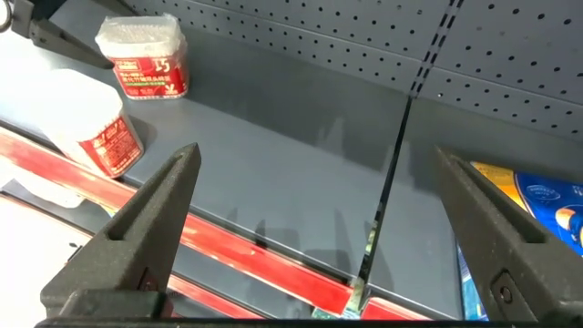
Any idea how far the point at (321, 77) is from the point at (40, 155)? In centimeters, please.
It's about 36.4 cm.
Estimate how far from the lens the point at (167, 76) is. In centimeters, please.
Roughly 37.2 cm.
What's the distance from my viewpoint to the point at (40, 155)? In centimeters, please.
Maybe 33.4 cm.
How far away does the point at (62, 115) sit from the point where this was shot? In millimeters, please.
The depth is 274 mm.
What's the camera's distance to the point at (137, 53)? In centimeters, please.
Maybe 34.4 cm.
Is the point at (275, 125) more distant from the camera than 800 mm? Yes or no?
no
